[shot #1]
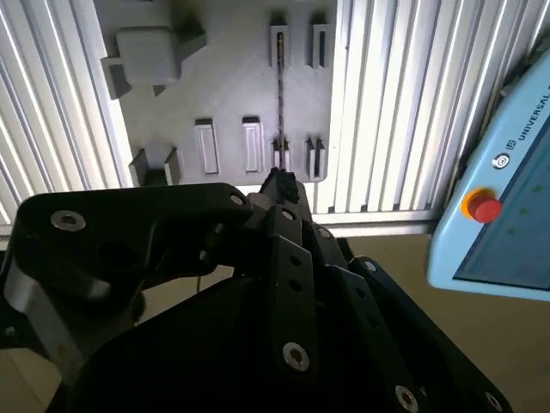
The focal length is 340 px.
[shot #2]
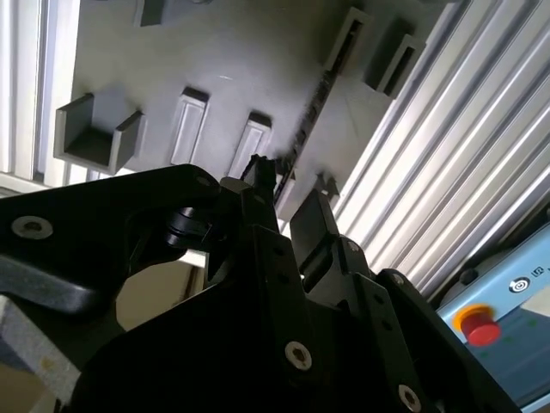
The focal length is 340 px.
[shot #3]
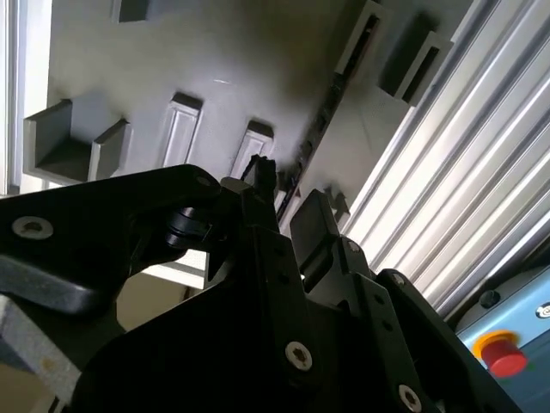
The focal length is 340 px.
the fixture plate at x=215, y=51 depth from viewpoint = 19.0 centimetres.
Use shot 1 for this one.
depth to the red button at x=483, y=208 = 34.8 centimetres.
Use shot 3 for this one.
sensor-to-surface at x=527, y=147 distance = 23.2 centimetres.
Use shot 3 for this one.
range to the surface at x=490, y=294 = 28.4 centimetres.
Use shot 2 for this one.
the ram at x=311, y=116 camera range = 23.8 centimetres.
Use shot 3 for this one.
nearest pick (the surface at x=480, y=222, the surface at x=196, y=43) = The surface at x=196, y=43.
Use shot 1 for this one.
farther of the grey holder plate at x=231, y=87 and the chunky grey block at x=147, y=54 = The grey holder plate.
